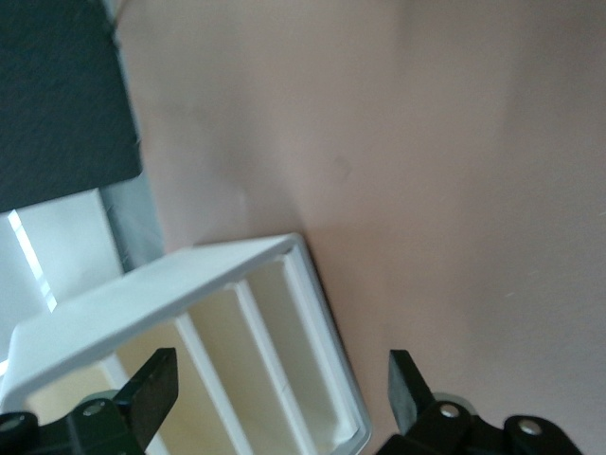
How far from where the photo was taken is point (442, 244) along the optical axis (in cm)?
29.5

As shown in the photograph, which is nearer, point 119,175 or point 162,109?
point 162,109

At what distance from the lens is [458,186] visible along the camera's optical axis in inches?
10.56

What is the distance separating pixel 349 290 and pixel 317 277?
0.163 feet

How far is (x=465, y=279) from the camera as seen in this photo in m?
0.291

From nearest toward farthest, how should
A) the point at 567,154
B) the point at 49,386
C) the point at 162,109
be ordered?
the point at 567,154, the point at 49,386, the point at 162,109

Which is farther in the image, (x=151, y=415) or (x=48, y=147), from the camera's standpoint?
(x=48, y=147)

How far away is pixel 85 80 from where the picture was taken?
0.635 meters

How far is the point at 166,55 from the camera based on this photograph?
512 millimetres

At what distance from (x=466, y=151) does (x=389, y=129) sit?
65 millimetres

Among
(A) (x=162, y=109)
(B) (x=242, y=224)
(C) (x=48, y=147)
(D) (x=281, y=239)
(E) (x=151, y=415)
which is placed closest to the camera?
(E) (x=151, y=415)

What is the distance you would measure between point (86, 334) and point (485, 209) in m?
0.343

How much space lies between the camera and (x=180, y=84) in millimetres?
511

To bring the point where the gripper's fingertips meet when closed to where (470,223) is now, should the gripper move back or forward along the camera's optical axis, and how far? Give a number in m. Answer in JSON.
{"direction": "forward", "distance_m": 0.108}

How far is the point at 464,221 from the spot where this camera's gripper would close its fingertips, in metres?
0.184

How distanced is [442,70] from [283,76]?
0.166 meters

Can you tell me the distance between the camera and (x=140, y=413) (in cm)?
11.9

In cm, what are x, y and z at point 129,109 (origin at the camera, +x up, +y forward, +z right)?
(22.9, 68.4, -33.2)

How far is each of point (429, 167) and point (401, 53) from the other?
0.085m

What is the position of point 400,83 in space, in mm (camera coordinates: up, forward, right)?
(111, 274, 70)

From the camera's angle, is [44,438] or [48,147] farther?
[48,147]

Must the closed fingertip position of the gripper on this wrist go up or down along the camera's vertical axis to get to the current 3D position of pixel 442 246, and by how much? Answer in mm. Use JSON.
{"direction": "up", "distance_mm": 50}

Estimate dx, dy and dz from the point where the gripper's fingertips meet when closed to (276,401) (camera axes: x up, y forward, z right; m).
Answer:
(-0.127, 0.243, -0.022)

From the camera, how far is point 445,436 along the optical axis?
0.308 ft

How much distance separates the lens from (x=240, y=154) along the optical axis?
0.463 metres

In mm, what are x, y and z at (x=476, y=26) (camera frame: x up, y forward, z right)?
(126, 224, 105)

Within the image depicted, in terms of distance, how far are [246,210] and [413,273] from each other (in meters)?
0.254
